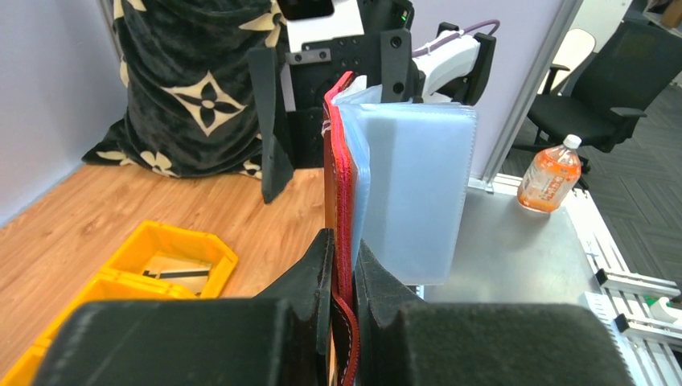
camera depth of point (183,124) - 73.0 centimeters
farther target (point (40,326), point (606,151)) - Point (606,151)
point (53,90) depth value - 75.4 centimeters
